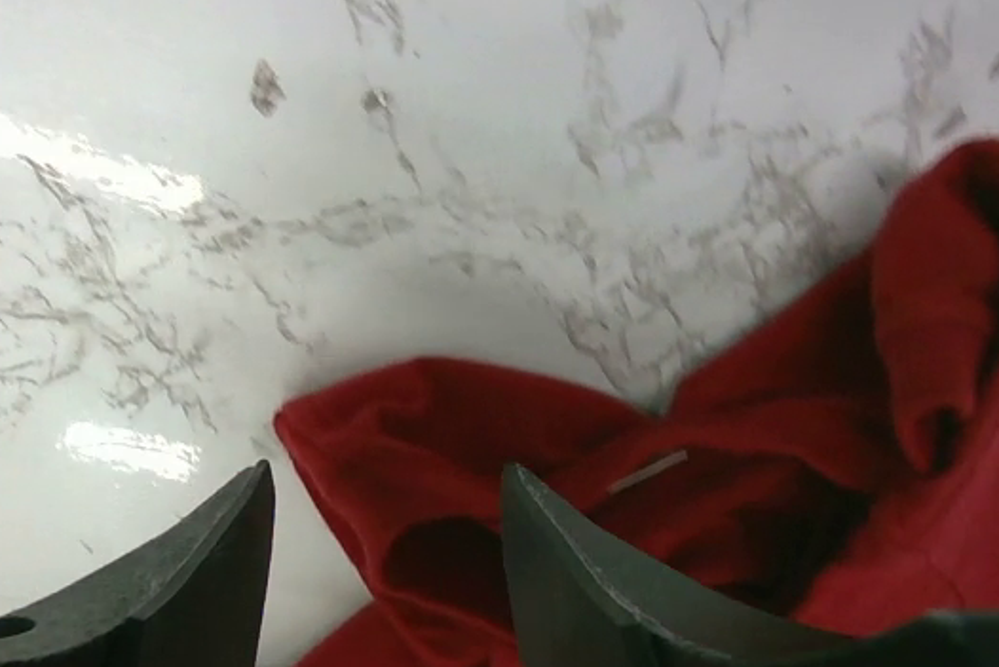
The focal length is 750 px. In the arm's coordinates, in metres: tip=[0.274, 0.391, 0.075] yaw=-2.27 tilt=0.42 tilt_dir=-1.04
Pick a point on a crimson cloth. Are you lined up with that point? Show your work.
Crimson cloth: at (846, 424)
Going straight down, the gripper lands at: (369, 432)
Error right in the image ~ 0.109 m
Error up in the image ~ 0.000 m
Image right, in the arm's axes = (cos(yaw), sin(yaw)) = (cos(-2.27), sin(-2.27)) = (-0.644, -0.765)
Image up, in the arm's axes = (-sin(yaw), cos(yaw)) = (0.765, -0.644)
Move = error right * image right + error up * image up = 0.109 * (-0.644, -0.765) + 0.000 * (0.765, -0.644) = (-0.070, -0.083) m
Goal = tip + move = (0.274, 0.391) + (-0.070, -0.083) = (0.204, 0.308) m
Length of the move = sqrt((-0.070)**2 + (-0.083)**2) = 0.109 m
Lined up (within 0.02 m)? 0.109 >= 0.02, so no
